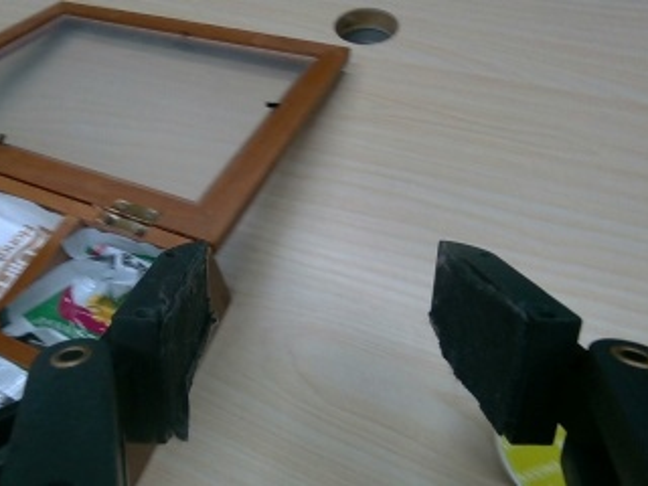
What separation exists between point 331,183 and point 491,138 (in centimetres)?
10.3

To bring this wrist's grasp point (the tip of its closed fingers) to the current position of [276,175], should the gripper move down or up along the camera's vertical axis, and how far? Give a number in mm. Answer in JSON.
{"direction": "up", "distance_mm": 47}

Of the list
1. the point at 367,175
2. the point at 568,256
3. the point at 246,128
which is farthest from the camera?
the point at 246,128

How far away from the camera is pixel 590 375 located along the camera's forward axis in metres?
0.07

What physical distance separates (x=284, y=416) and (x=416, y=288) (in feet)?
0.29

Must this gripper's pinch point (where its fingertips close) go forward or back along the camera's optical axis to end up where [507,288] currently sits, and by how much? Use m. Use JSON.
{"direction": "back", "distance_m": 0.032}

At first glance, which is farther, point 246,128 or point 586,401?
point 246,128

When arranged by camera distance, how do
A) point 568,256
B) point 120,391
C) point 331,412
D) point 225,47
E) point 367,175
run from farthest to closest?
point 225,47 > point 367,175 > point 568,256 > point 331,412 > point 120,391

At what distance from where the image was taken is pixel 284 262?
234mm

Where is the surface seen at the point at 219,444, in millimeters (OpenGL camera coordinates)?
(-45, -87, -186)

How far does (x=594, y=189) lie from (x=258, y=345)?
20.3cm

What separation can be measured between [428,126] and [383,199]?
0.07 m

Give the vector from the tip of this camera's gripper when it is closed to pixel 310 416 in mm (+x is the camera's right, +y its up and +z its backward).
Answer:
(-4, -69, -80)

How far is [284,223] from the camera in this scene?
0.25 meters

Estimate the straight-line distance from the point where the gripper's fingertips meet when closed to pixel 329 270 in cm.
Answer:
11.9

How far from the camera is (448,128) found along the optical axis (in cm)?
28.5

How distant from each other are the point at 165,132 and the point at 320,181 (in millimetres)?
113

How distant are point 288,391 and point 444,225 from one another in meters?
0.12

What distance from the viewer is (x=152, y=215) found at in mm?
188

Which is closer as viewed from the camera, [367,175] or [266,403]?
[266,403]

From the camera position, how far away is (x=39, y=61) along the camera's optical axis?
12.98 inches

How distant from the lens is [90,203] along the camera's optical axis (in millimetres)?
191

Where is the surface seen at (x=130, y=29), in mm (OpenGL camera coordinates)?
(-157, 174, -343)

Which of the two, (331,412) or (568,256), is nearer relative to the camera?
(331,412)

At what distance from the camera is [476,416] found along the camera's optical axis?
19.3 centimetres

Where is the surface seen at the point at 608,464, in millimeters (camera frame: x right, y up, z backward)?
(39, -31, -64)

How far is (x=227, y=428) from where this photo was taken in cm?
19.0
